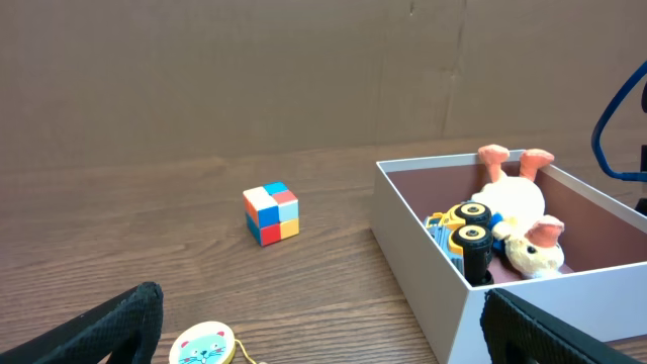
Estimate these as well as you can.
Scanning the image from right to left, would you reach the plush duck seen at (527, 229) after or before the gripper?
before
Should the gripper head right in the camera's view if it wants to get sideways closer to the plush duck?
yes
